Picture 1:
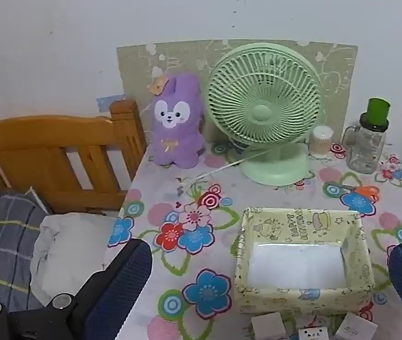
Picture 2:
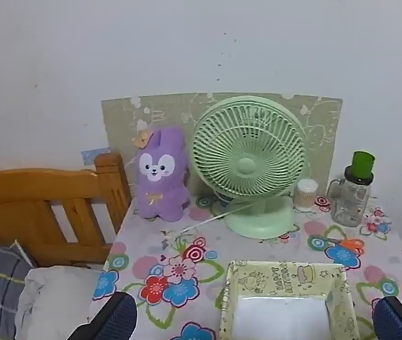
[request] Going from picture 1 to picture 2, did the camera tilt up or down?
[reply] Up.
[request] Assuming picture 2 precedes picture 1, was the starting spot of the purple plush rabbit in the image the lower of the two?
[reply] Yes.
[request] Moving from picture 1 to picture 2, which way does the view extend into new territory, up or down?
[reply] Up.
